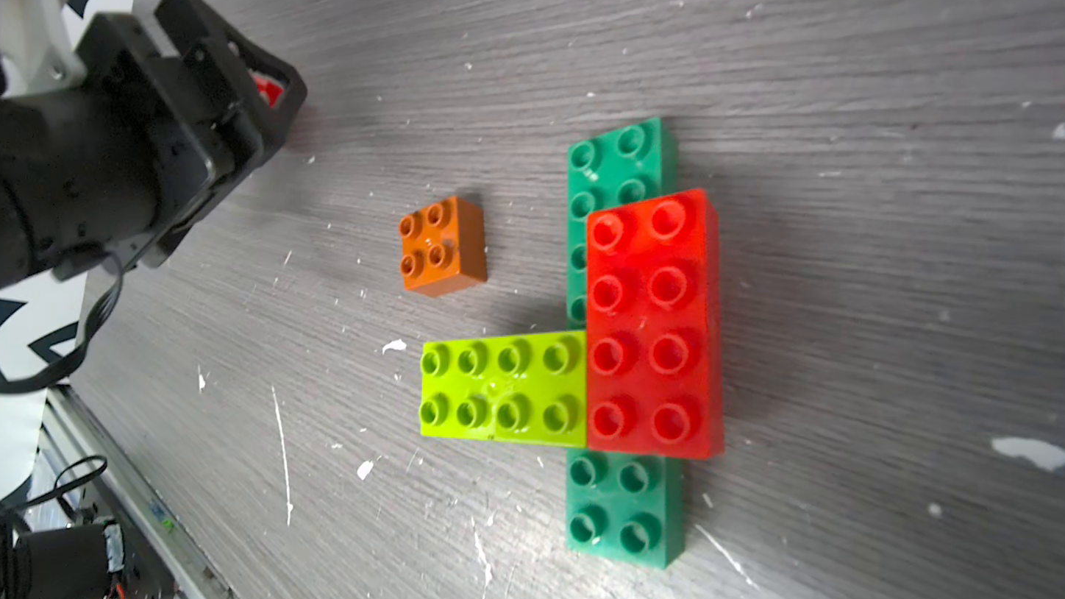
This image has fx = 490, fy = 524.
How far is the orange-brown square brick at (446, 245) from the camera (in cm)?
21.5
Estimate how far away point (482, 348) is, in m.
0.17
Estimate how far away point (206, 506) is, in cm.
36.4
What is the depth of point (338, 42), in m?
0.30
